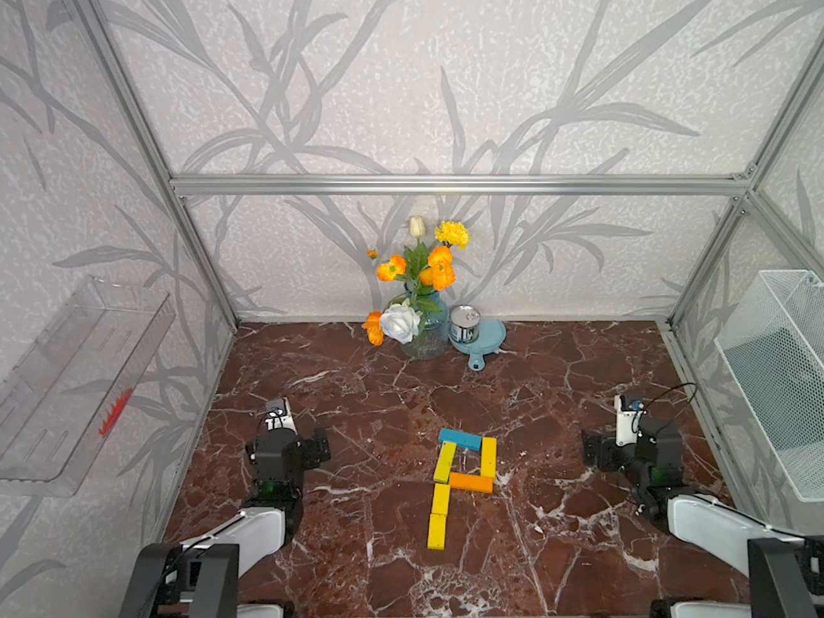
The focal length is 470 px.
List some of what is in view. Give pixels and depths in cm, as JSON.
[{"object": "yellow block", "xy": [442, 490], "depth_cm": 92.1}, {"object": "orange block", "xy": [459, 480], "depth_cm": 93.8}, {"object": "teal long block", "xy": [466, 440], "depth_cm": 99.3}, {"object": "yellow block", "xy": [444, 463], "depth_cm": 95.9}, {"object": "flower bouquet in vase", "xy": [418, 318], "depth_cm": 84.9}, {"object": "metal tin can", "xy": [466, 318], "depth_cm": 116.2}]
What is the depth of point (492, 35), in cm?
78.4
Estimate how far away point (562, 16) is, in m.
0.765
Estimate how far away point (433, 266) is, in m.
0.783
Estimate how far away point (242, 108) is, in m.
0.865
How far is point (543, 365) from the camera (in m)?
1.146
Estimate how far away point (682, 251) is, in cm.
111.5
